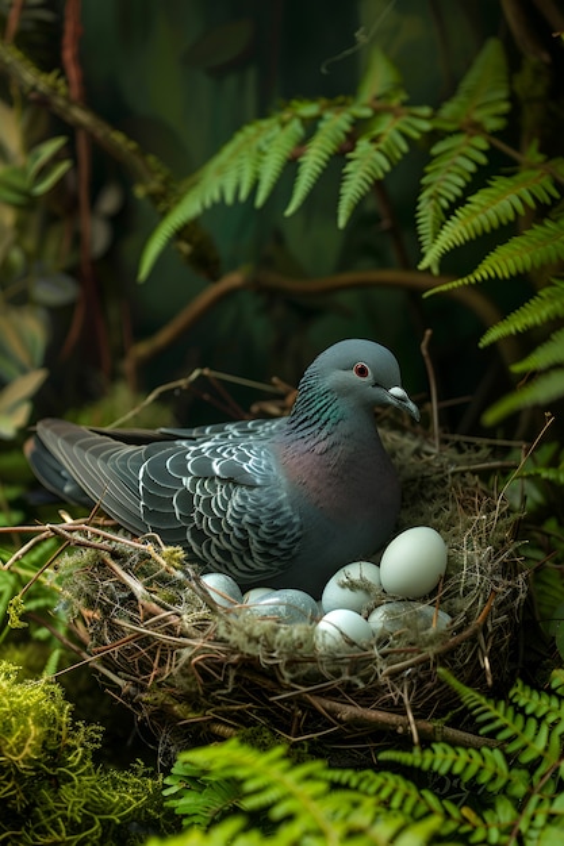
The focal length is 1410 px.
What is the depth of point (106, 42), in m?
0.99
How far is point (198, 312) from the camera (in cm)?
99.8
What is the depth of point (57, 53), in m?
1.00
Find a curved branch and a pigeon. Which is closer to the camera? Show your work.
Curved branch: pixel (313, 291), depth ~ 95.6 cm
Pigeon: pixel (252, 477), depth ~ 79.3 cm
Comparison: 79.3 < 95.6
Answer: pigeon
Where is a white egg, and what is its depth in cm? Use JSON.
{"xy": [406, 619], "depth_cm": 70.6}
